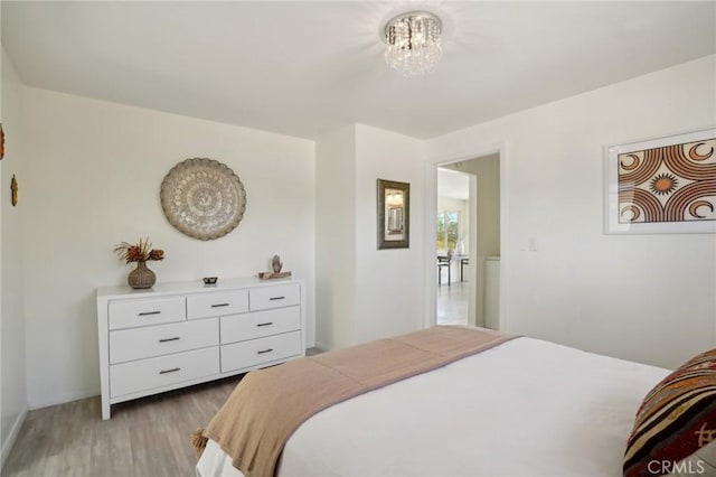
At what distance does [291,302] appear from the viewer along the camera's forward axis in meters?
3.21

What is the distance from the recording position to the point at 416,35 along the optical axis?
1727 mm

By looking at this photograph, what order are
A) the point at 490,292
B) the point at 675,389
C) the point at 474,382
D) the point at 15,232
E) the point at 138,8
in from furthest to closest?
the point at 490,292 > the point at 15,232 > the point at 138,8 > the point at 474,382 > the point at 675,389

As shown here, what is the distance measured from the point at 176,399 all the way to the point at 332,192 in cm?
230

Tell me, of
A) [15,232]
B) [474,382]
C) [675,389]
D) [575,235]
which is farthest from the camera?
[575,235]

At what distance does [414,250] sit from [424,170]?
91 cm

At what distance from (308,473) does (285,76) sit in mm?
2254

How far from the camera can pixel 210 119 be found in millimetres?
3184

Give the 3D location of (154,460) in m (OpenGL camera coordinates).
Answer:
(-1.12, -1.22, -1.89)

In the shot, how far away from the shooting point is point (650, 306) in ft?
7.48

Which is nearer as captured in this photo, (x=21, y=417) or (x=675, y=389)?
(x=675, y=389)

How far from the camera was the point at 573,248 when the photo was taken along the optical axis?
8.70 feet

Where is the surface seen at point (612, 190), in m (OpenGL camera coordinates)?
(1.81, 0.34, -2.44)

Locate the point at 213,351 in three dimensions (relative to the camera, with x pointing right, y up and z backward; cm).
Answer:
(-117, -91, -277)

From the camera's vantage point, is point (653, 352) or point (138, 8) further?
point (653, 352)

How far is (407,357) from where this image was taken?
1613mm

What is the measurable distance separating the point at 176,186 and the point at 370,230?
1817 mm

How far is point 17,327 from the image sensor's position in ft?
7.29

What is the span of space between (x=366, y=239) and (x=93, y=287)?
7.57 feet

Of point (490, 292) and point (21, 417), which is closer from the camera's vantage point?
point (21, 417)

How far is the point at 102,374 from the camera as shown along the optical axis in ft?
7.57

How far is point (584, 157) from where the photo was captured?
2584 mm

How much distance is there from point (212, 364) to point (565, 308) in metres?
2.84
